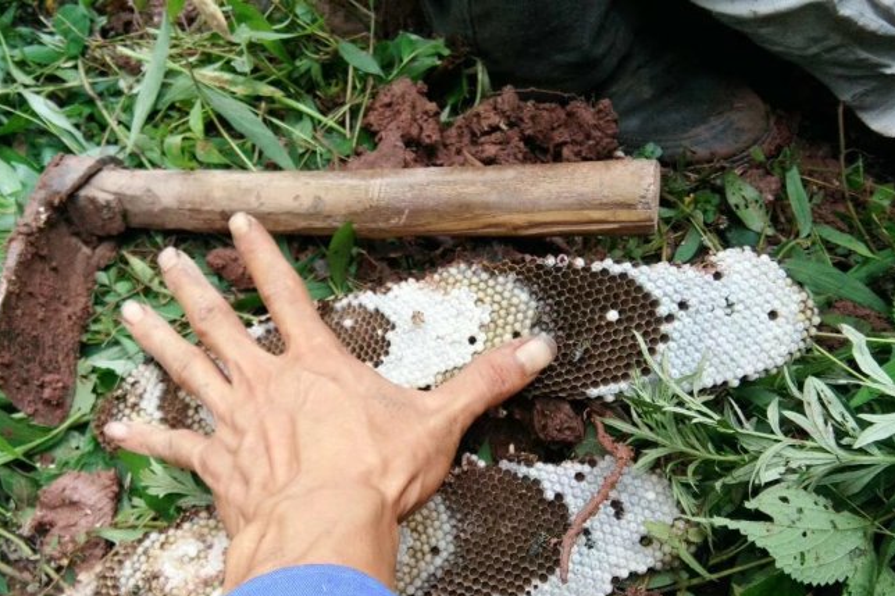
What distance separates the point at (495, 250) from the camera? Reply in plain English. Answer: Somewhere near 26.9 inches.
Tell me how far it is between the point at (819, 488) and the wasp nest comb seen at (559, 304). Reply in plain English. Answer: Looks like 5.9 inches.
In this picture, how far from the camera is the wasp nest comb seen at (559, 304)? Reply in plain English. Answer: I'd say 25.8 inches.
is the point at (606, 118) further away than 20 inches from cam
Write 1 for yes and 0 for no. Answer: 1
